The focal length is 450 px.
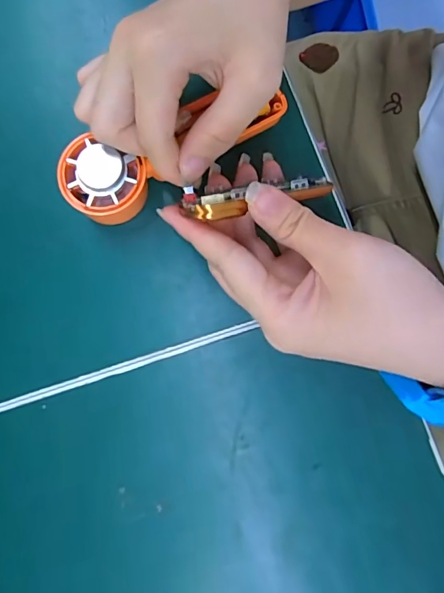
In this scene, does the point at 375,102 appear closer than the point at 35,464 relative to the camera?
No

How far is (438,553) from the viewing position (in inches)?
10.96

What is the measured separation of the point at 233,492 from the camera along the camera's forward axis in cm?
27.5

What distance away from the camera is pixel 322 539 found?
27.9 centimetres

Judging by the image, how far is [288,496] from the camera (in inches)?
10.94

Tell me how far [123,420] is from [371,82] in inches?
13.91

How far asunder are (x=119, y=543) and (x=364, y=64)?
0.414 metres

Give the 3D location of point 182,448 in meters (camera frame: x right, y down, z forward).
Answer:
(-0.024, 0.071, 0.273)

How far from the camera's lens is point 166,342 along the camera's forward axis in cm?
26.9

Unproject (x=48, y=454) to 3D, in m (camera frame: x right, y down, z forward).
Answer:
(-0.095, 0.076, 0.271)

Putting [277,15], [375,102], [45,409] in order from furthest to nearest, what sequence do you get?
[375,102]
[45,409]
[277,15]

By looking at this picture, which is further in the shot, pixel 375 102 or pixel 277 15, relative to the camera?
pixel 375 102

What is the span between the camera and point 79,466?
0.893 feet

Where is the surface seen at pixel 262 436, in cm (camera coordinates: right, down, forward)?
(1.9, 6.5, 27.6)

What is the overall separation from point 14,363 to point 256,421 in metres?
0.136

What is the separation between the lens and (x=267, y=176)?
0.246m

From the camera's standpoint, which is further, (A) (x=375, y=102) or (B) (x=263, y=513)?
(A) (x=375, y=102)

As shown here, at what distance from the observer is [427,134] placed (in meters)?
0.322

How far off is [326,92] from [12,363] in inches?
14.22

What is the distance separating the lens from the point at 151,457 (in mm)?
274

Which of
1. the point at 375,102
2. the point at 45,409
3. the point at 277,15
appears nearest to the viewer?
the point at 277,15

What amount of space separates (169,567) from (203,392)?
0.083m

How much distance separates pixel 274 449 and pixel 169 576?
0.261ft
